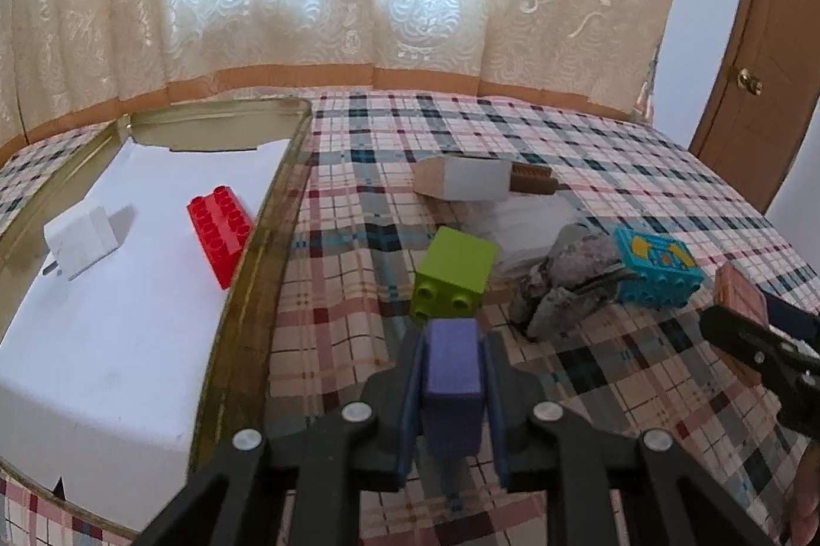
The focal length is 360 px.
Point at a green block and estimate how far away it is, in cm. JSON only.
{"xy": [450, 281], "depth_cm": 15.7}
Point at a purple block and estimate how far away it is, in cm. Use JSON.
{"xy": [454, 393], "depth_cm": 9.3}
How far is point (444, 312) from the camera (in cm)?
16.5
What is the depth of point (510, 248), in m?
0.198
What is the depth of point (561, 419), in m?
0.073
